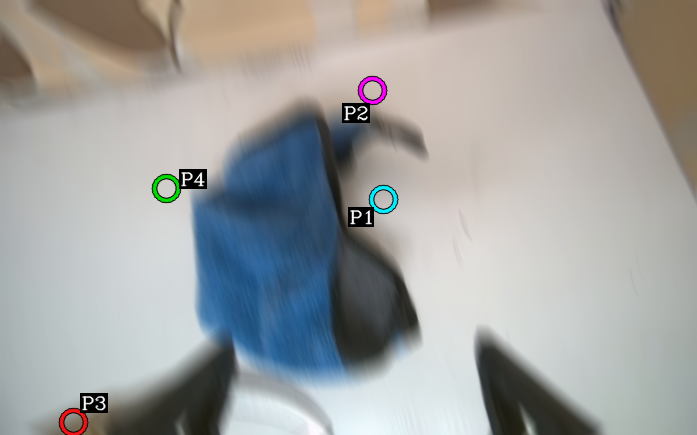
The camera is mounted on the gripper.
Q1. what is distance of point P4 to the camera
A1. 22.3 cm

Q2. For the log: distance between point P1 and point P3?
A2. 29.0 cm

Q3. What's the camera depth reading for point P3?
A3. 18.5 cm

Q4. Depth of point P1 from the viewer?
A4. 22.7 cm

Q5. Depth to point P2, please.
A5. 25.0 cm

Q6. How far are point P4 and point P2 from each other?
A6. 21.4 cm

